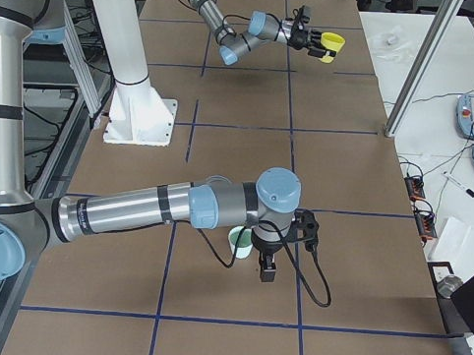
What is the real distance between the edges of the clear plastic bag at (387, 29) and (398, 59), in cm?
21.2
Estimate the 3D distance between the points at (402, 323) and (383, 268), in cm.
16.9
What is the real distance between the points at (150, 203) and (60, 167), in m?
1.97
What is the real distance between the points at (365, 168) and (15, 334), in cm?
125.4
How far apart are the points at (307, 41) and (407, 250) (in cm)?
79.7
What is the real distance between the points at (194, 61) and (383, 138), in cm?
93.6
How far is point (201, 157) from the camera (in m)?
1.37
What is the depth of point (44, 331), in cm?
100.1
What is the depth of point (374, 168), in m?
1.35
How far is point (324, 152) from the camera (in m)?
1.40
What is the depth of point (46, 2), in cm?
61.8
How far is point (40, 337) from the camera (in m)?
0.99
